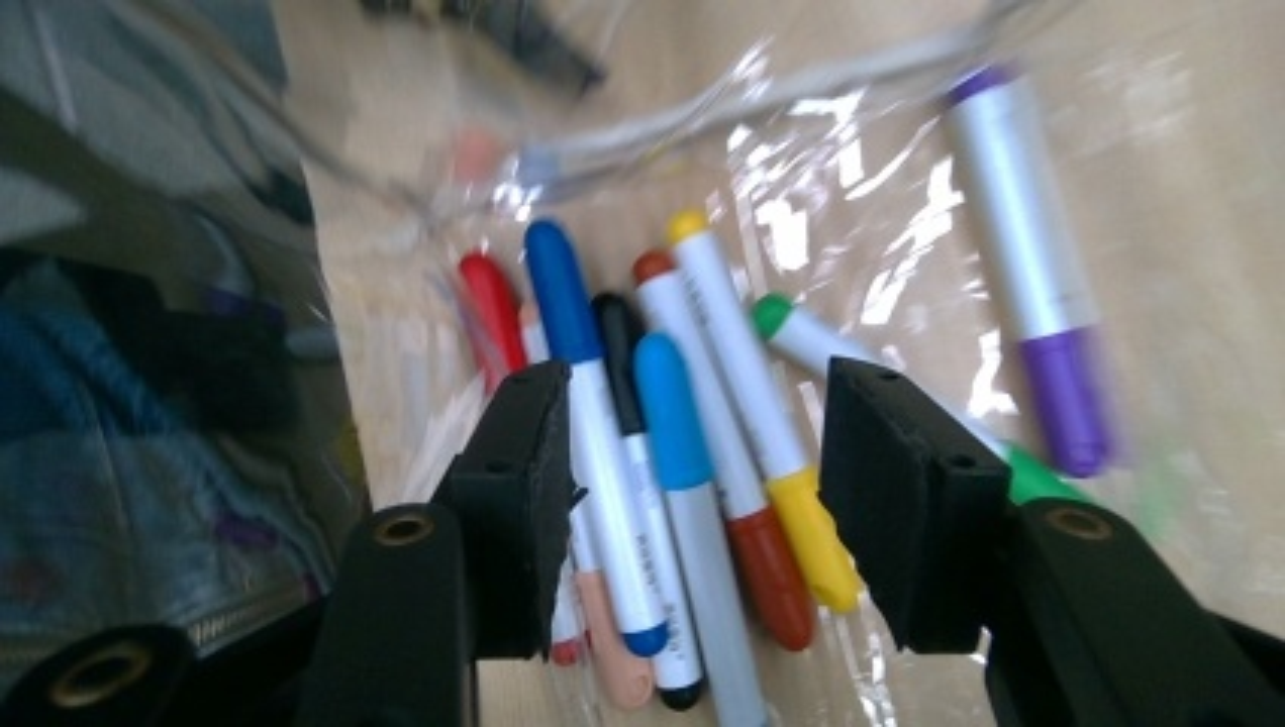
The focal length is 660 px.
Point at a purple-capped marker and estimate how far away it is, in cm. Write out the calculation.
Location: (992, 116)
Endpoints: (977, 74), (1096, 474)
Size in pixels = √((1096 - 977)² + (474 - 74)²) = 417 px
Real size ≈ 13.3 cm
Distance from the camera = focal length × real size / size in pixels = 660 × 13.3 / 417 = 21.1 cm
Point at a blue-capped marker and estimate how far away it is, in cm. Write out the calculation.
Location: (601, 464)
Endpoints: (543, 223), (646, 656)
Size in pixels = √((646 - 543)² + (656 - 223)²) = 445 px
Real size ≈ 13.6 cm
Distance from the camera = focal length × real size / size in pixels = 660 × 13.6 / 445 = 20.2 cm
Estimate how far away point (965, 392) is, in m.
0.218
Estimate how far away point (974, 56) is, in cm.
22.2
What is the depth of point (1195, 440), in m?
0.217
